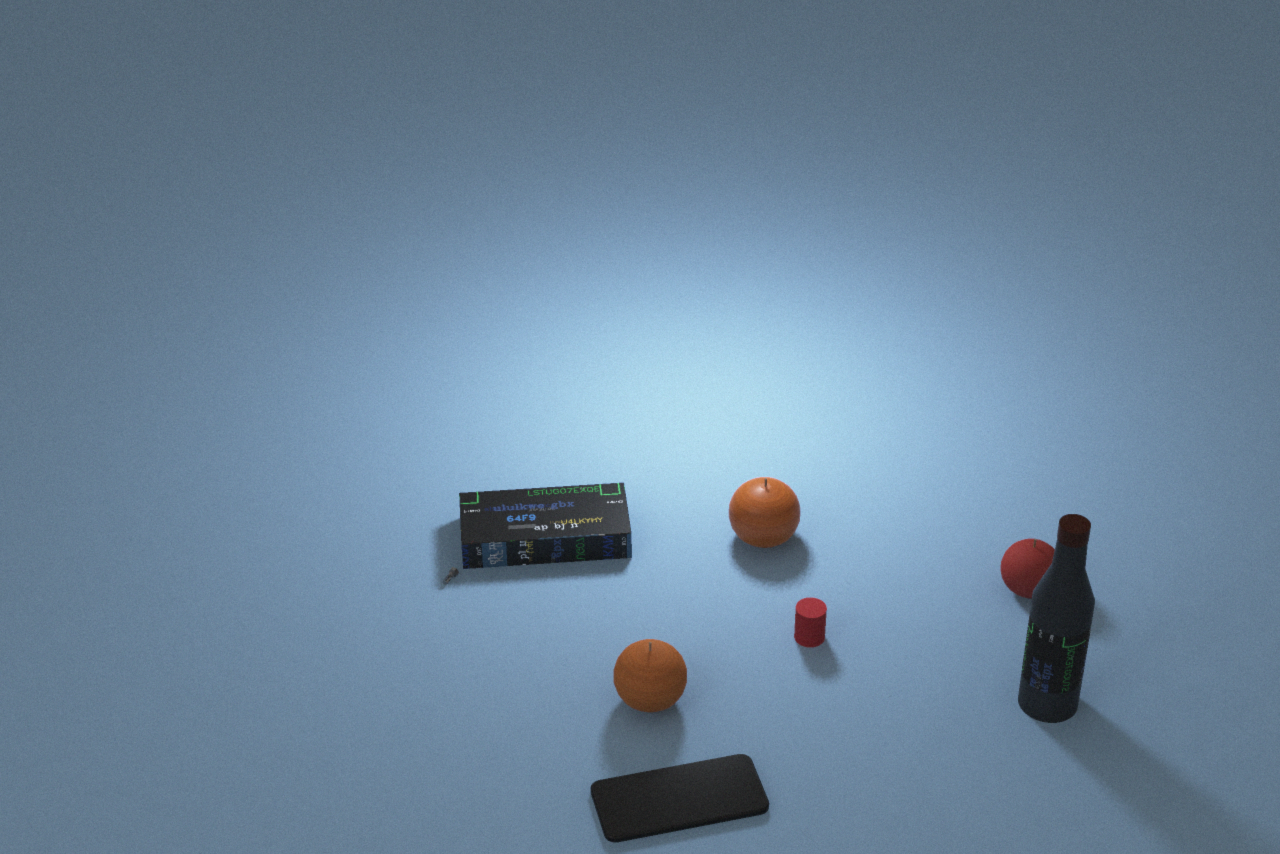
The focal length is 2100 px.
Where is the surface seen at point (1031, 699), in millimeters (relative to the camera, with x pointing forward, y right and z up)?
(2083, 389, -271)

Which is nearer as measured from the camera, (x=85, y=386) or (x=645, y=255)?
(x=85, y=386)

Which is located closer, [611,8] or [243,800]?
[243,800]

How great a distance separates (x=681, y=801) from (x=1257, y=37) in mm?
1895

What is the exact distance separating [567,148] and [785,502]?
3.107 ft

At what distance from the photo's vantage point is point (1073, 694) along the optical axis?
6.804 ft

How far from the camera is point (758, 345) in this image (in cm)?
263.0

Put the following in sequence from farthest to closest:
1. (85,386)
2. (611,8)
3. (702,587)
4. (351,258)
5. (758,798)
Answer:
1. (611,8)
2. (351,258)
3. (85,386)
4. (702,587)
5. (758,798)

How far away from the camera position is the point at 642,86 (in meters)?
3.196

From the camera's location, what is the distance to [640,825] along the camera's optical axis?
197.0cm

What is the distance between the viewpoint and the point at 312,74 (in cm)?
323.4

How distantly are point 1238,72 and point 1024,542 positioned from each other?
4.289 ft

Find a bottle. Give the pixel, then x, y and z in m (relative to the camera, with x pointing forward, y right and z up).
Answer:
[1059, 628], at (2.015, 0.403, -0.194)

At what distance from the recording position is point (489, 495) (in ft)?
7.642

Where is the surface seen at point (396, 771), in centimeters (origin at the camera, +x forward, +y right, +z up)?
(203.9, -23.7, -33.5)

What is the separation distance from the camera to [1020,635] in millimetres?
2193

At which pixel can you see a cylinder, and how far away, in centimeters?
(810, 622), 215.9 centimeters

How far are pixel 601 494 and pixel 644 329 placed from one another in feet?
1.274

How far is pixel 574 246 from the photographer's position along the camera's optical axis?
282.2cm
